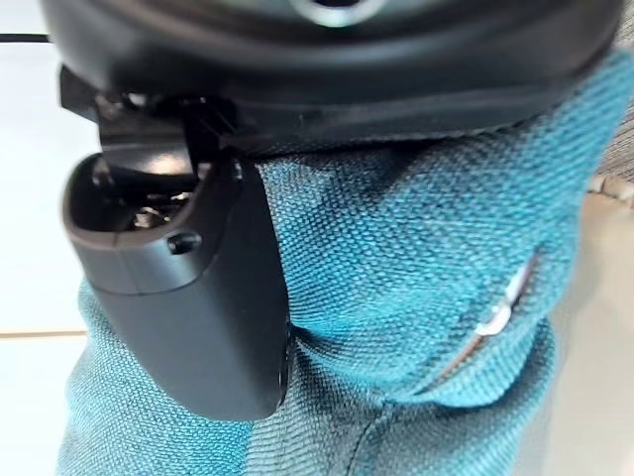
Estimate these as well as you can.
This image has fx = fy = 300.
> Which is the closer of the two, point <324, 374> or point <509, 289>?
Point <509, 289>.
> 0.04m: is point <285, 415> farther than that from the camera? (yes/no)
Yes.
> Checking: how far is point <500, 336> from my camera right now?
0.063m.
> So how far is point <500, 336> from point <172, 311>?
0.066m.
> What depth would a depth sensor at the camera report for point <172, 311>?
0.055m.
> what is distance of point <465, 393> to the camera
0.068m.
